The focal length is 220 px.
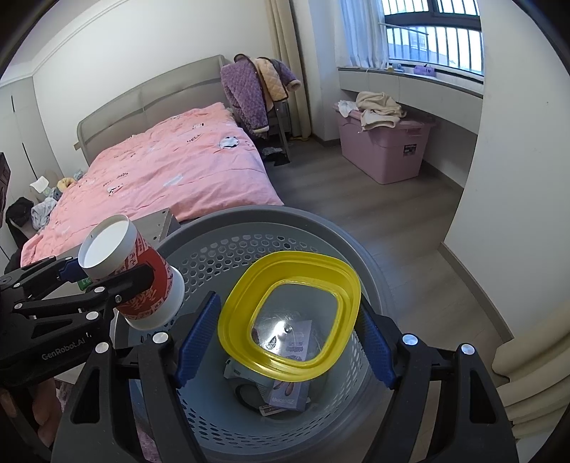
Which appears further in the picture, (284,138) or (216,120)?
(284,138)

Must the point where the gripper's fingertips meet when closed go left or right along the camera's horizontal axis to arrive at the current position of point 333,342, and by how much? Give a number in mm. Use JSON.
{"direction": "right", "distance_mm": 21}

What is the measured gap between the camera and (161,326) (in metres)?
0.152

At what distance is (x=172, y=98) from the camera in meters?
1.646

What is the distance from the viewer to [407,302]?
765 millimetres

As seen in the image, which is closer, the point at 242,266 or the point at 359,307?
the point at 359,307

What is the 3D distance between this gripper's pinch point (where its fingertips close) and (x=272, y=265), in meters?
0.022

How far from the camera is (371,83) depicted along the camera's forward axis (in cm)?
117.0

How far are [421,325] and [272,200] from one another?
71.8 centimetres

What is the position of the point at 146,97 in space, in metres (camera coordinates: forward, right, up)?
(1.557, -1.427, 1.457)

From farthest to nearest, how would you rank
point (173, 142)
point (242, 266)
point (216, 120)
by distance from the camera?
point (216, 120) → point (173, 142) → point (242, 266)

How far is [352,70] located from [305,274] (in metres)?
1.839

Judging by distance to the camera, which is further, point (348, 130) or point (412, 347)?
point (348, 130)

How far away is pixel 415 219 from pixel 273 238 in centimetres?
112.4

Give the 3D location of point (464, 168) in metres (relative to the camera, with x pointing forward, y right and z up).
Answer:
(1.073, 1.236, 0.485)

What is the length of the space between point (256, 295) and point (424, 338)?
0.814m

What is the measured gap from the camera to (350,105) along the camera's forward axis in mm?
1358

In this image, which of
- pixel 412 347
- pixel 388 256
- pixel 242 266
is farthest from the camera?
pixel 388 256

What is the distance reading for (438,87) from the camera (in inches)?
26.93

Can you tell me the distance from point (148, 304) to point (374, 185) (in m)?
1.486

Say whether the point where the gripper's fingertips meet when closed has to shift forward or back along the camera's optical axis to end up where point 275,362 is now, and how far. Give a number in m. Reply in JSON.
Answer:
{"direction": "back", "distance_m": 0.034}

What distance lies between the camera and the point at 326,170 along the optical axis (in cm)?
160.1

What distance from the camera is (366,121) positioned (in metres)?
1.083

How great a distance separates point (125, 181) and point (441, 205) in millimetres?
1783

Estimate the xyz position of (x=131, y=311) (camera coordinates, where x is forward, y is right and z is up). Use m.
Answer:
(0.129, -0.116, -0.055)

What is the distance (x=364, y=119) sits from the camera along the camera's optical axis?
3.628 feet

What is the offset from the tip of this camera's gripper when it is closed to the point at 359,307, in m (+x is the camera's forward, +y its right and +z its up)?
(-0.034, 0.034, 0.004)
